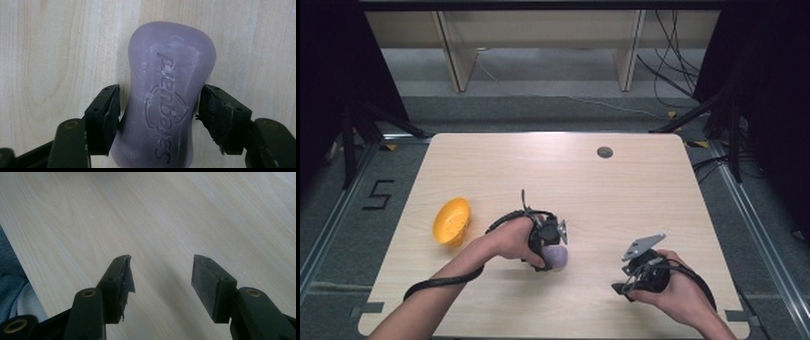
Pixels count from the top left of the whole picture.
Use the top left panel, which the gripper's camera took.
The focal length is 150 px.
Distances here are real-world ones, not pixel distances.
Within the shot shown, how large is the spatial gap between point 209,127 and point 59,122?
0.346 feet

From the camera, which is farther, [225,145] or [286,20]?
[286,20]

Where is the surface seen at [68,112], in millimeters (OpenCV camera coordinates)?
(-59, 21, 113)

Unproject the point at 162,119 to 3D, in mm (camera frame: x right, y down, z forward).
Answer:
(7, 18, 74)

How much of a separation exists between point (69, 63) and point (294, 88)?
0.542 feet

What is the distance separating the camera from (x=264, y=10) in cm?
10.6

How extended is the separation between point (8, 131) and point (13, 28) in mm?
78

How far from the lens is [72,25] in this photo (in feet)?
0.360

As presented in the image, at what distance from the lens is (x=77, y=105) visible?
0.369 ft

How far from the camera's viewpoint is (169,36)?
2.85 inches

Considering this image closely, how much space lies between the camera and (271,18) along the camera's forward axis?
4.19 inches

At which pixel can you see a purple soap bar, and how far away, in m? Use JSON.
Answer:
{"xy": [168, 105], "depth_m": 0.074}

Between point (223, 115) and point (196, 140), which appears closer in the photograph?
point (223, 115)

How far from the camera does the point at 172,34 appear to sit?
0.072 metres

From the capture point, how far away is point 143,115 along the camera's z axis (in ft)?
0.249

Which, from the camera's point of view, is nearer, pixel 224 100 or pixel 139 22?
pixel 224 100

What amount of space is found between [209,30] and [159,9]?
0.038m

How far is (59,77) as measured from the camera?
112 mm
